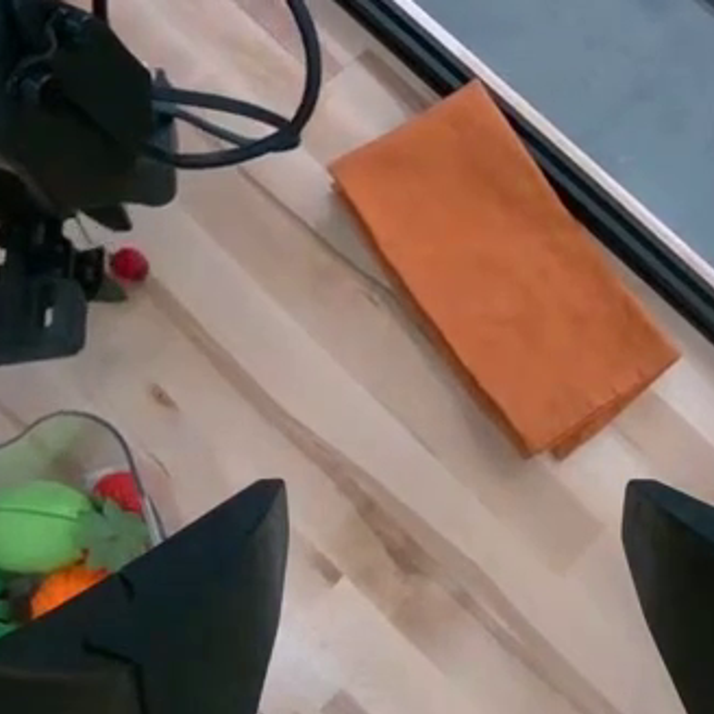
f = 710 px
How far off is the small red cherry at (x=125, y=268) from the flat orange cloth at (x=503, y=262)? 24.0 cm
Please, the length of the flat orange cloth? 23.1 cm
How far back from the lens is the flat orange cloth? 46.0 cm
